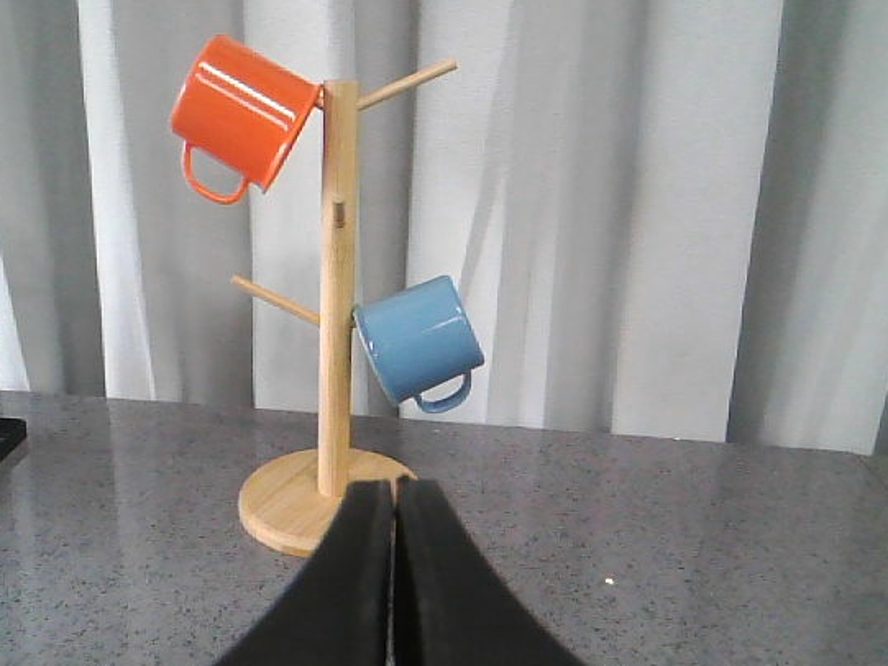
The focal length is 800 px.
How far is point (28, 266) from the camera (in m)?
0.709
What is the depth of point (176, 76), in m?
0.665
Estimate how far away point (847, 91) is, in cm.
57.6
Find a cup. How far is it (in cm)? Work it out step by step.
Position in the image: (416, 333)
Endpoints: (373, 370), (471, 329)
Size in the image = √((471 − 373)² + (370 − 329)²) = 106 px
Actual size ≈ 6.7 cm
Distance from the camera = focal length × actual size ÷ size in the image = 800 × 6.7 ÷ 106 = 50.6 cm
